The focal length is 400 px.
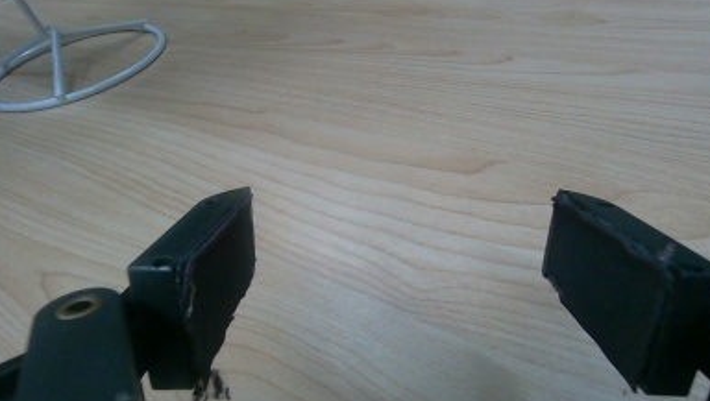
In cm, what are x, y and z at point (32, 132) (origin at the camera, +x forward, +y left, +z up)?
(25.6, 20.5, 4.4)

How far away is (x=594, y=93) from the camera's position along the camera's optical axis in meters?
0.204

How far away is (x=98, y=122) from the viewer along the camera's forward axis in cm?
25.2

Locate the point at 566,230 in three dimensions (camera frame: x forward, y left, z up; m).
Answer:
(0.087, -0.046, -0.006)

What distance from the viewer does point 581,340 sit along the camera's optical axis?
0.118 metres

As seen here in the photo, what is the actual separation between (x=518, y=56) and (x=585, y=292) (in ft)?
0.648

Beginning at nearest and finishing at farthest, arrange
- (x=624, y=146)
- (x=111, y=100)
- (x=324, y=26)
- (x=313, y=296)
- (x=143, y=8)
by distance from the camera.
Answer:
(x=313, y=296) → (x=624, y=146) → (x=111, y=100) → (x=324, y=26) → (x=143, y=8)

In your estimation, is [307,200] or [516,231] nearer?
[516,231]

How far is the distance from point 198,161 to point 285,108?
0.193 feet

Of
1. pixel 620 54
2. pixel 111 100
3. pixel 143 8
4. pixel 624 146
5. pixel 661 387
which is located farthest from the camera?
pixel 143 8

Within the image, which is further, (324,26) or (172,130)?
(324,26)

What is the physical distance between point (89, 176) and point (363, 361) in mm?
179

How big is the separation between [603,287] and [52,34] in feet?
1.245

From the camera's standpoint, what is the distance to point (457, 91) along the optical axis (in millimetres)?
221

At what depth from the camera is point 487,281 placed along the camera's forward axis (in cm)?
13.7

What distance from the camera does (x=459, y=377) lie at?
116 millimetres

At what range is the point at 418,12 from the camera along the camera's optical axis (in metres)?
0.306

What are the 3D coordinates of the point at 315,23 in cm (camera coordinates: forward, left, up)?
(31.8, 3.2, 14.2)

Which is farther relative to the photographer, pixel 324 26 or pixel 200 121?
pixel 324 26

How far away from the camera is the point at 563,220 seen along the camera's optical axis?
0.291ft

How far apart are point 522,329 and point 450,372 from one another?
2.7 centimetres

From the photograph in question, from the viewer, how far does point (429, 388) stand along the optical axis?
0.115m

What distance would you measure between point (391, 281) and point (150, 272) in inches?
3.64
